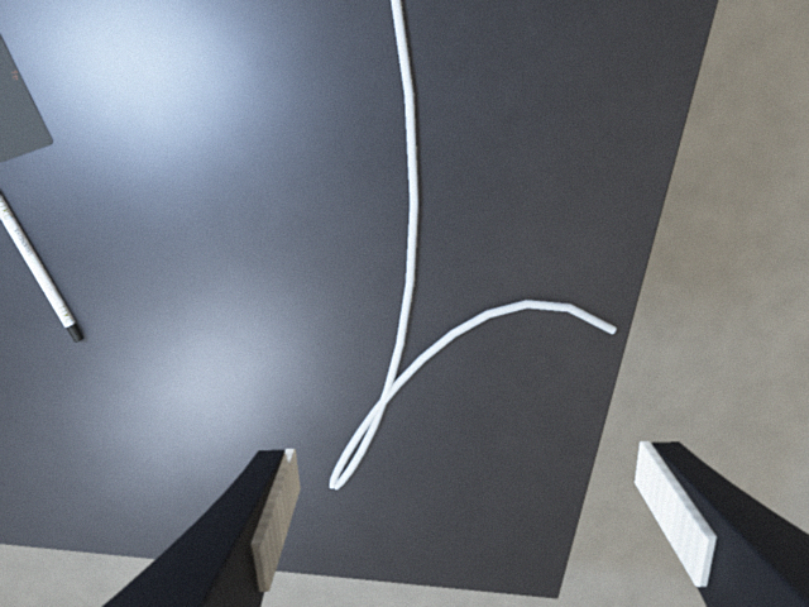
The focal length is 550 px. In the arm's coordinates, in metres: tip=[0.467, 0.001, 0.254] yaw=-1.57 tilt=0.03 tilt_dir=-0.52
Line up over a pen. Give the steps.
Pen: at (39, 271)
Where the gripper would land: (425, 229)
Error right in the image ≈ -0.298 m
Error up in the image ≈ -0.021 m
Image right, in the arm's axes = (cos(yaw), sin(yaw)) = (cos(-1.57), sin(-1.57)) = (0.001, -1.000)
Image up, in the arm's axes = (-sin(yaw), cos(yaw)) = (1.000, 0.001)
Move = error right × image right + error up × image up = -0.298 × (0.001, -1.000) + (-0.021) × (1.000, 0.001) = (-0.021, 0.298) m
New position = tip + move = (0.467, 0.001) + (-0.021, 0.298) = (0.446, 0.299) m
Distance to move = √((-0.021)² + 0.298²) = 0.299 m
Lined up before moving (within 0.02 m)? 0.299 ≥ 0.02, so no
